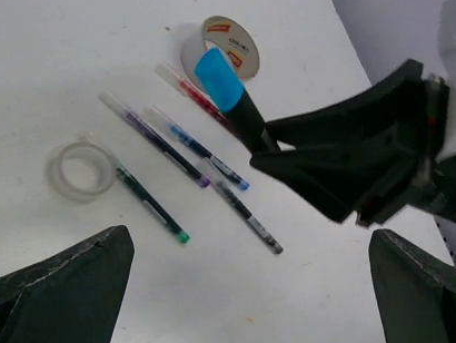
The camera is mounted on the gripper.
Jaw opening for the blue cap located at [214, 71], in centimeters?
=> 2.0
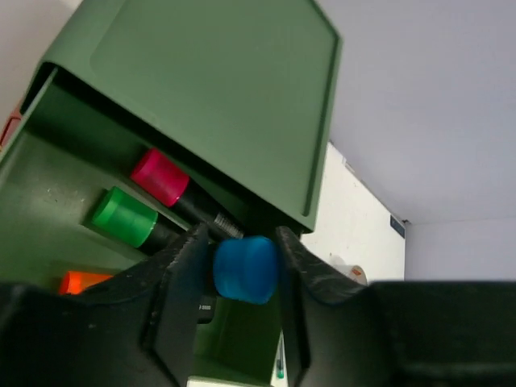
Jaw opening for the pink cap located at [155, 173], in centimeters?
=> 3.4
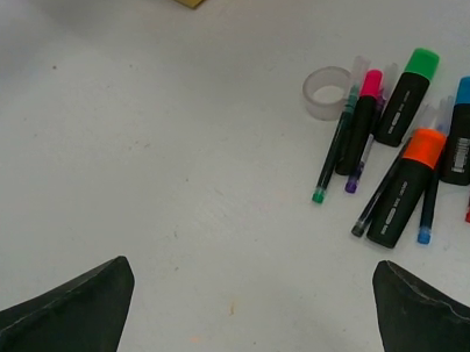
Jaw opening for the green-capped marker located at [414, 81], in centimeters?
=> 2.7
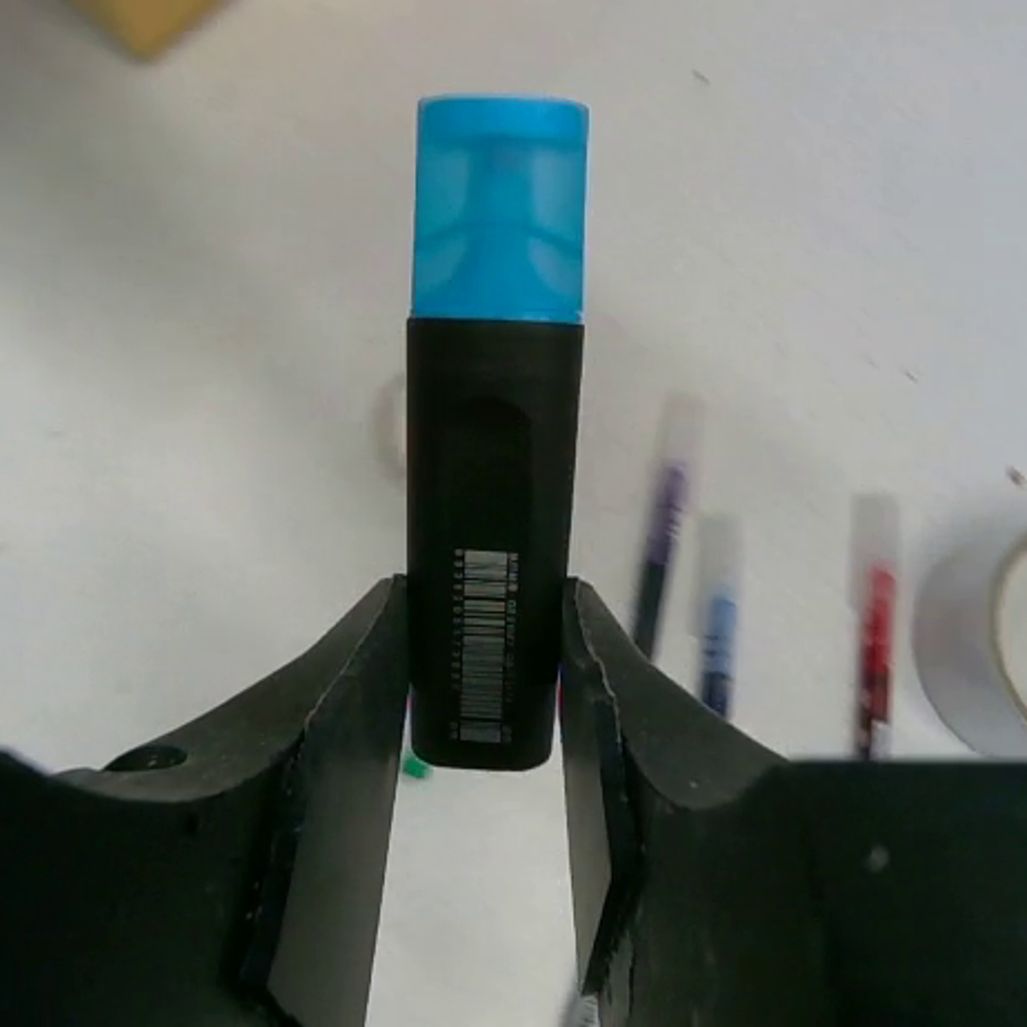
Jaw opening for the blue-capped marker located at [501, 198], in centimeters?
=> 2.6
